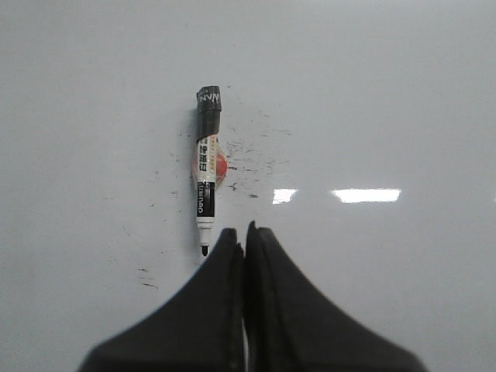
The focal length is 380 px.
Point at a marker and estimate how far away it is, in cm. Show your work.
Location: (205, 176)
Opposite edges: (209, 87), (209, 245)
Size in the image = 245 - 87 = 158 px
True size ≈ 13.1 cm
Distance from the camera = focal length × true size / size in the image = 380 × 13.1 / 158 = 31.5 cm
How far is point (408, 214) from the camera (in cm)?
33.2
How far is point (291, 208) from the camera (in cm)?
33.3
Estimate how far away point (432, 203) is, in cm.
33.2
